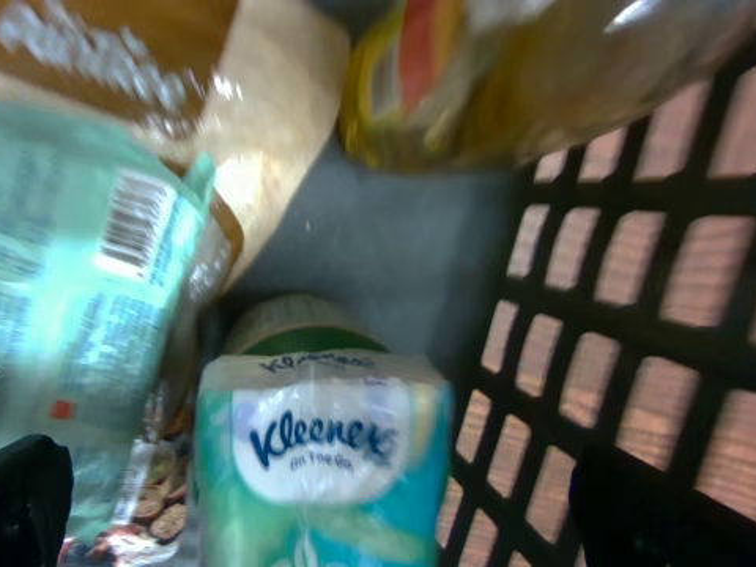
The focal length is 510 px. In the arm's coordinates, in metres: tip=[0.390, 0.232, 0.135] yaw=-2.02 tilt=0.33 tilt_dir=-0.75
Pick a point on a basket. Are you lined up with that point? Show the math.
Basket: at (684, 345)
Going straight down, the gripper lands at: (303, 458)
Error right in the image ≈ 0.093 m
Error up in the image ≈ 0.017 m
Image right, in the arm's axes = (cos(yaw), sin(yaw)) = (cos(-2.02), sin(-2.02)) = (-0.434, -0.901)
Image up, in the arm's axes = (-sin(yaw), cos(yaw)) = (0.901, -0.434)
Move = error right × image right + error up × image up = 0.093 × (-0.434, -0.901) + 0.017 × (0.901, -0.434) = (-0.025, -0.091) m
Goal = tip + move = (0.390, 0.232) + (-0.025, -0.091) = (0.365, 0.141) m
Distance to move = √((-0.025)² + (-0.091)²) = 0.094 m
Lined up (within 0.02 m)? 0.094 ≥ 0.02, so no
